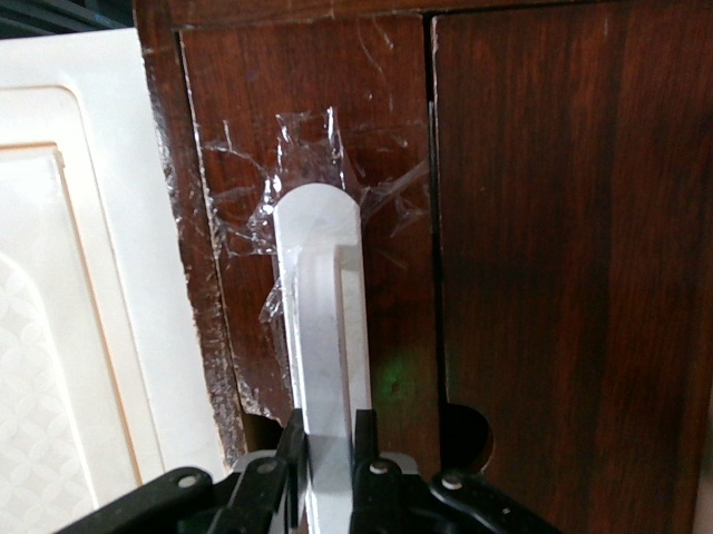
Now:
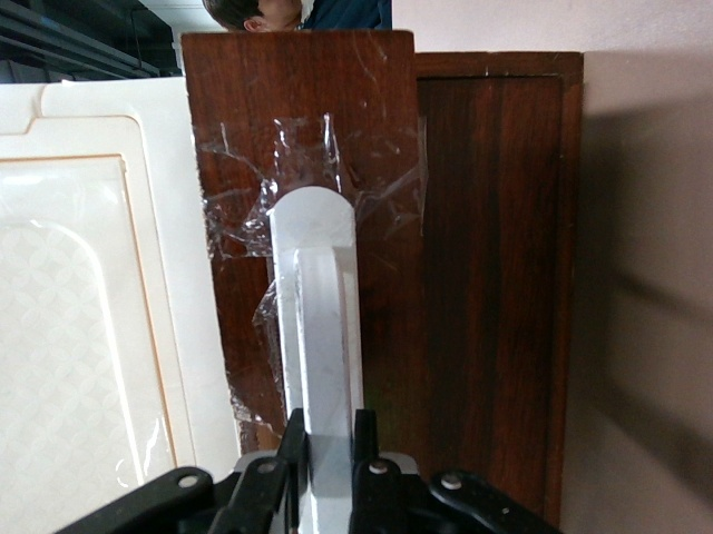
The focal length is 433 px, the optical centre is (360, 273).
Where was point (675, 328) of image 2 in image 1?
out of view
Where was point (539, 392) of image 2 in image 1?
[658, 473]
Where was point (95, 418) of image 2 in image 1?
[51, 490]
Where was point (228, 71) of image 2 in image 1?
moved
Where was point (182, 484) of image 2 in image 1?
on the gripper
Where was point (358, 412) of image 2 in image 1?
on the gripper
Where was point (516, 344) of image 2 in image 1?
[626, 407]
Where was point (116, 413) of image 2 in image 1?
[78, 483]
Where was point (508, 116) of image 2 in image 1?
[634, 63]
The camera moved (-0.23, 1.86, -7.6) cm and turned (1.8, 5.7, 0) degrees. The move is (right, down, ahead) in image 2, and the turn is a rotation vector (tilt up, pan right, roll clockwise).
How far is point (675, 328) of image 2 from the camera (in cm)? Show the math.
In image 1: out of view, so can't triangulate
Estimated depth ≈ 19.1 cm
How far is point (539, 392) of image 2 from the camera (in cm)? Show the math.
In image 1: (658, 473)
Lens distortion: small
Corrected for the turn = (658, 473) rotated by (-1.8, -5.7, 0) degrees = (602, 477)
Disparity in y = 477 - 392 = 85 px
Pixels from centre = 477 - 273 = 204 px
Depth = (focal length · move down - pixels from centre · move ahead) / disparity = (433 · 1.86 - 204 · (-7.6)) / 85 = (805.38 - (-1550.4)) / 85 = 2355.78 / 85 = 27.7 cm
